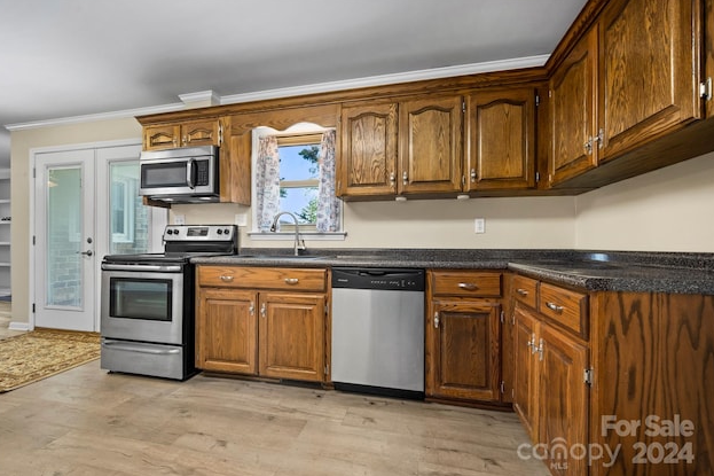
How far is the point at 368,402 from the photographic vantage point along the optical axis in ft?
7.50

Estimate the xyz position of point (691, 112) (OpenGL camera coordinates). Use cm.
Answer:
(106, 40, -111)

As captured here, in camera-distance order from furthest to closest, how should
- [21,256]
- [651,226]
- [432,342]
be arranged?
1. [21,256]
2. [432,342]
3. [651,226]

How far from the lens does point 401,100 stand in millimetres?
2599

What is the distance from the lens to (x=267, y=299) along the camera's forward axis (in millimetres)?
2507

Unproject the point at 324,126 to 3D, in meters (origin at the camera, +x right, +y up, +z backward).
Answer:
(-0.26, 0.90, -2.79)

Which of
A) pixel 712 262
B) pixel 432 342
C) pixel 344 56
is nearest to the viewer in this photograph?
pixel 712 262

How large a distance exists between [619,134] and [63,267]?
5278mm

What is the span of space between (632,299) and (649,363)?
0.20 metres

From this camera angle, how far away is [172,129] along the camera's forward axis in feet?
10.4

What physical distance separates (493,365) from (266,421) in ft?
4.63

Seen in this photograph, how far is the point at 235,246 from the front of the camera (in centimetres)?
326

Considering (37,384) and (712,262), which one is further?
(37,384)

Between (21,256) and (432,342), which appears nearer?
(432,342)

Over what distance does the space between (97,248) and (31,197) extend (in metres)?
1.18

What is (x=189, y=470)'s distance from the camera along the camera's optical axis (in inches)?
62.1

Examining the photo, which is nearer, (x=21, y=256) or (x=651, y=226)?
(x=651, y=226)

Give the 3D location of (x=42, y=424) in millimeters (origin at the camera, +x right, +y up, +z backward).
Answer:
(-1801, -1071, -1963)

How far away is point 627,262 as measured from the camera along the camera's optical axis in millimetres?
1956

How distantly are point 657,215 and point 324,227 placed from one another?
7.32ft

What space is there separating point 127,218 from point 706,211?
463cm

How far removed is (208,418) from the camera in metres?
2.06

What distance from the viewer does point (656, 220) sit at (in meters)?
1.78
